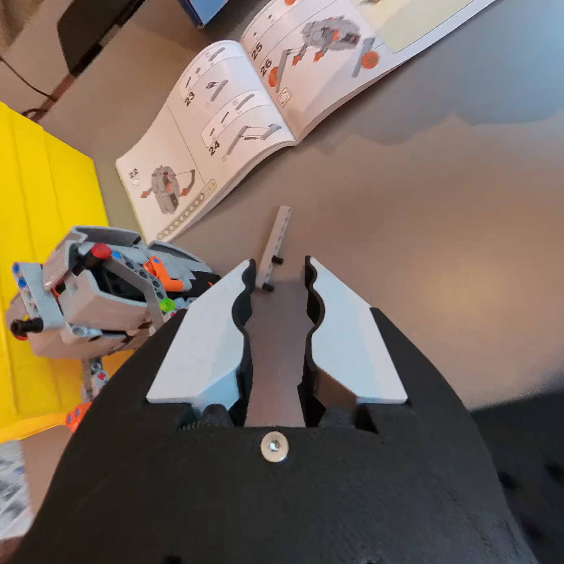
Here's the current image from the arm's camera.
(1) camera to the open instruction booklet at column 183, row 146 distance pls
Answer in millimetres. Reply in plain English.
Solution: I'd say 228 mm.
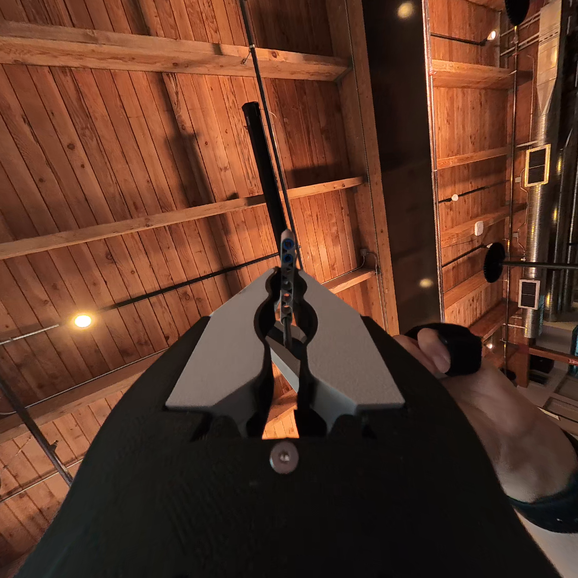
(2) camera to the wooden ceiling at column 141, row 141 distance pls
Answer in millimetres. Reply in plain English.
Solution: I'd say 2118 mm.
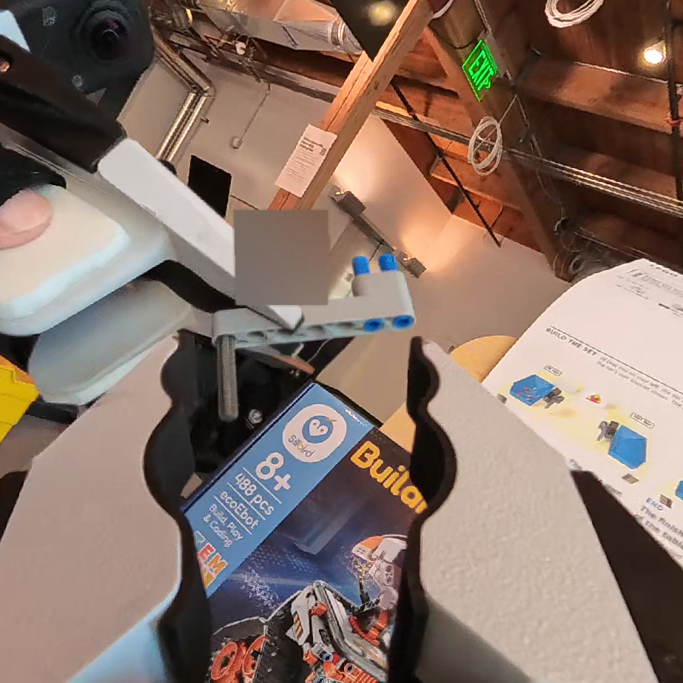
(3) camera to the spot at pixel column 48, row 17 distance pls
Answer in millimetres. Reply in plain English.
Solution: I'd say 216 mm.
